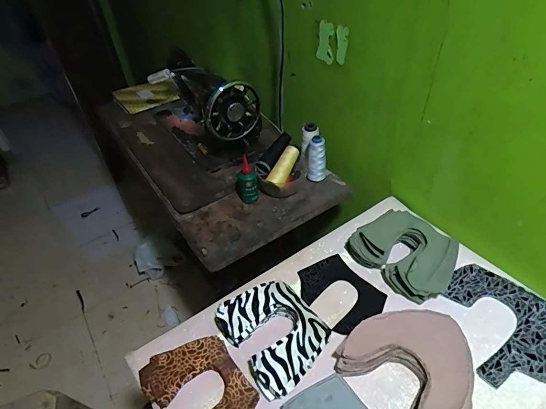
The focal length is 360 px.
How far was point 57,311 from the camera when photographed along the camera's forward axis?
1486 mm

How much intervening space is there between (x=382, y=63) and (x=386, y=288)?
419 mm

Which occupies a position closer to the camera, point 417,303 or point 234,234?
point 417,303

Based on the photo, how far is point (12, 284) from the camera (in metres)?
1.579

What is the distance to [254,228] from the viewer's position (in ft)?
2.547

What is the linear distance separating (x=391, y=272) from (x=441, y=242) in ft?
0.349

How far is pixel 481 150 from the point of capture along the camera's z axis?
23.19 inches

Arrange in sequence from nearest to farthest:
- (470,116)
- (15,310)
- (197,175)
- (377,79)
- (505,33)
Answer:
(505,33) < (470,116) < (377,79) < (197,175) < (15,310)

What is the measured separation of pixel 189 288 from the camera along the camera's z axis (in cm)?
151.0

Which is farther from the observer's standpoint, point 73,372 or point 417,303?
point 73,372

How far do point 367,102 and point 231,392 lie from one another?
60.3 centimetres

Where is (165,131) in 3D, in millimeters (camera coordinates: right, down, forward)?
(-318, -218, 1075)

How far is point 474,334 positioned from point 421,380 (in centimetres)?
12.1

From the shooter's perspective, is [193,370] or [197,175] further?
[197,175]

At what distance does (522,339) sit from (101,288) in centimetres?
151.3

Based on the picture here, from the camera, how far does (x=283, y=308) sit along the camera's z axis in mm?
613

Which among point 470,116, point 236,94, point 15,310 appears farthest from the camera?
point 15,310

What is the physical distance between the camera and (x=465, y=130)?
59.5 centimetres

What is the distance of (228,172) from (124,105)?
56.0cm

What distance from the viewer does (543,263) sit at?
592mm

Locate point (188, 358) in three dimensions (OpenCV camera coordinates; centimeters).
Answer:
(-13.2, 23.9, 56.2)

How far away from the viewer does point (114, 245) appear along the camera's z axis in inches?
70.36

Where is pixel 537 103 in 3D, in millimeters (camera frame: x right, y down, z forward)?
(360, -138, 494)
